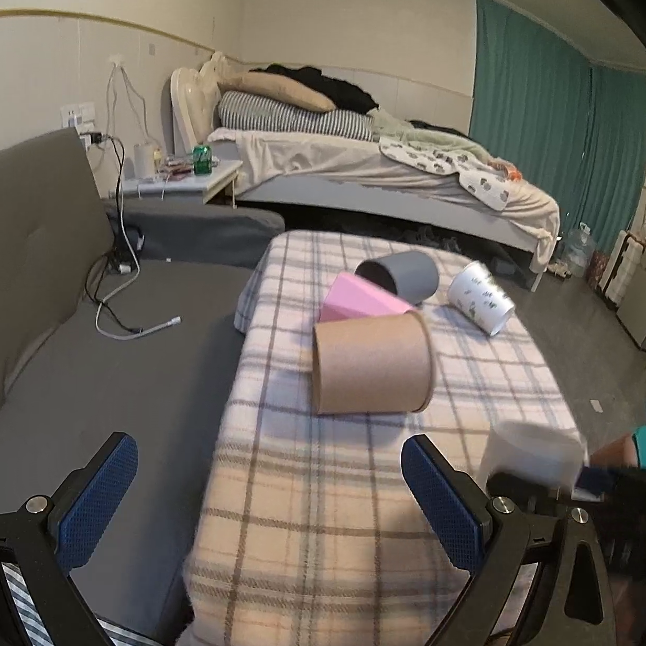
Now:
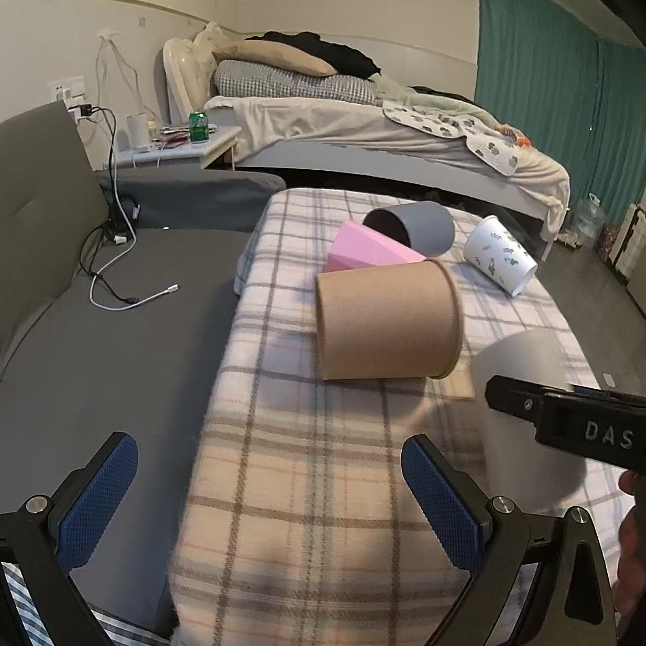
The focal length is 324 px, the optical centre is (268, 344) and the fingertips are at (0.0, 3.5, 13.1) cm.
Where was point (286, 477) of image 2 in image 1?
[286, 493]
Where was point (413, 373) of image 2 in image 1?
[394, 408]
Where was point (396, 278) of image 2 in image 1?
[381, 328]
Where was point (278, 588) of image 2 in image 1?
[280, 584]
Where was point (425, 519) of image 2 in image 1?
[418, 522]
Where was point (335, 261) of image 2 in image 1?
[329, 309]
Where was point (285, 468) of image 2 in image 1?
[284, 486]
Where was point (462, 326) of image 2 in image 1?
[437, 368]
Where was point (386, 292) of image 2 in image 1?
[372, 342]
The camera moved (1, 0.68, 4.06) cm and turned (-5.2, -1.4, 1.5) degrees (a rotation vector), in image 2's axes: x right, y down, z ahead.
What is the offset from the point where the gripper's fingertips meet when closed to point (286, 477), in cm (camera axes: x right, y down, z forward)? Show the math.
Match in image 1: (286, 493)
Lens distortion: too large to triangulate
Depth ≈ 18.4 cm
Right of the camera ≈ 1.1 cm
Down from the camera ≈ 8.0 cm
Offset = (right, down, depth) − fingertips = (1.1, 8.0, 18.4) − (0.0, 3.5, 13.1) = (1.1, 4.5, 5.3) cm
Between the fingers? no
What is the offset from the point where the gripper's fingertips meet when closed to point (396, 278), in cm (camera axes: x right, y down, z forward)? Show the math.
Match in image 1: (381, 328)
Lens distortion: too large to triangulate
Depth ≈ 18.8 cm
Right of the camera ≈ 8.0 cm
Down from the camera ≈ -4.1 cm
Offset = (right, down, depth) − fingertips = (8.0, -4.1, 18.8) − (0.0, 3.5, 13.1) = (8.0, -7.6, 5.7) cm
Between the fingers? no
